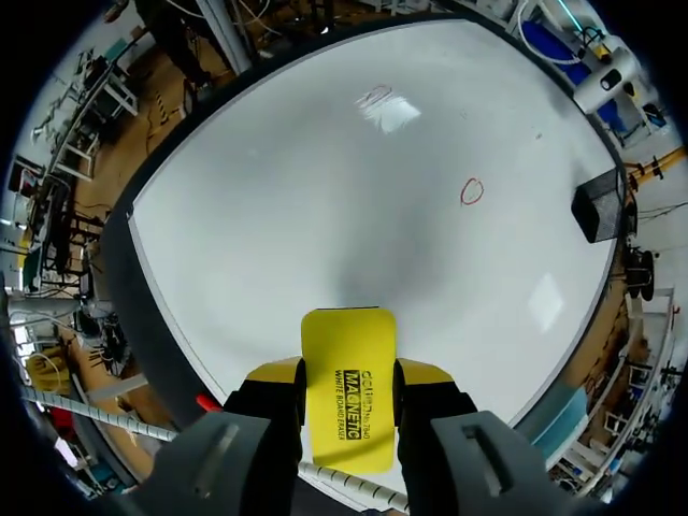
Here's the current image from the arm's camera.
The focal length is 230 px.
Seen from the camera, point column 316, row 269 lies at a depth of 202 millimetres.
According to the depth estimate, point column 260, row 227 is 209 millimetres from the camera.
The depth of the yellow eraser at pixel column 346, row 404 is 93 millimetres.
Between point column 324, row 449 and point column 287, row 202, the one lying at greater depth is point column 287, row 202.
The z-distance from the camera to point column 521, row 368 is 184 millimetres.
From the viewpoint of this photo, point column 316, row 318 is 103 millimetres away.
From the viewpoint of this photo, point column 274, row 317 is 199 millimetres away.
